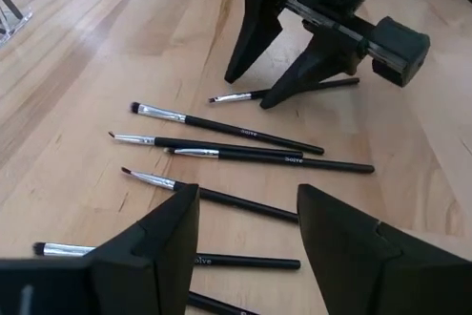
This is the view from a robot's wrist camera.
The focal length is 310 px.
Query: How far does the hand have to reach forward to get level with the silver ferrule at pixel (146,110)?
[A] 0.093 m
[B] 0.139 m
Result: [B] 0.139 m
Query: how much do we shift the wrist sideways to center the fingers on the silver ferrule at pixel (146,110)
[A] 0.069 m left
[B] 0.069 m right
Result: [A] 0.069 m left
